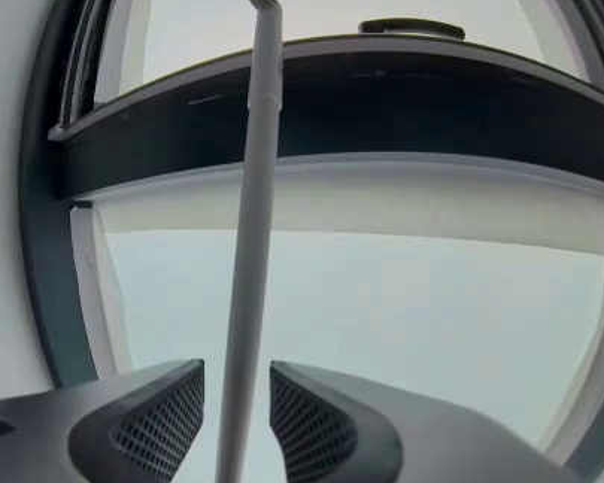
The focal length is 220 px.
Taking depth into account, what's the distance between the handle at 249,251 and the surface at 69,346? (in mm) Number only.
347

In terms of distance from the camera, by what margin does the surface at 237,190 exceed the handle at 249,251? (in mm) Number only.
117

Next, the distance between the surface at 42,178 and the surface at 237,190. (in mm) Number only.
272

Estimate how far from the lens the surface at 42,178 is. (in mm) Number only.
166

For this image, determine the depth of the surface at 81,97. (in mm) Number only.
187

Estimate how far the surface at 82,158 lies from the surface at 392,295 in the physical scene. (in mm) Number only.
386

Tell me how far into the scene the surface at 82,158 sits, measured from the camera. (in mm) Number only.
183

